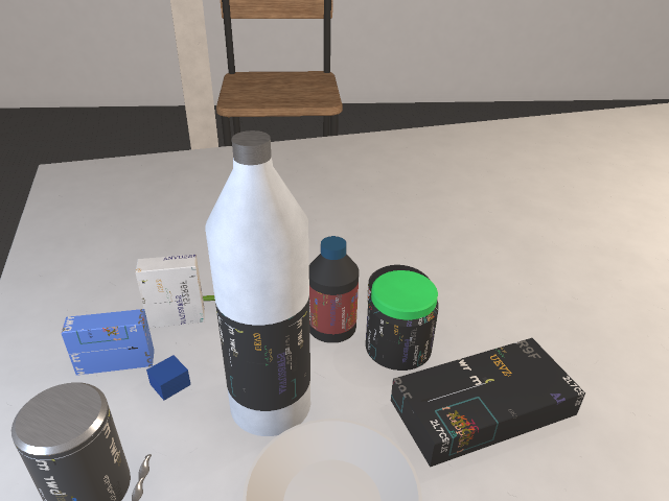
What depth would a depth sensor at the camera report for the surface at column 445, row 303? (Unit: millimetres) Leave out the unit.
757
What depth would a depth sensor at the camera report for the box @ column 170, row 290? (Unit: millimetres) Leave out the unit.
680
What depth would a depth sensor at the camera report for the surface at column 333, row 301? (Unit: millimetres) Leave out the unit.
652
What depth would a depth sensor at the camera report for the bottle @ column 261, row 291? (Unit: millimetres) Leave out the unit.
468
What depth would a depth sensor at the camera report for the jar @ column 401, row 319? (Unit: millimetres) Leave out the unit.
610
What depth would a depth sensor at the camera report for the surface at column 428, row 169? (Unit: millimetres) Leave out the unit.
1086
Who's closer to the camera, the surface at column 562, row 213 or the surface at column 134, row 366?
surface at column 134, row 366
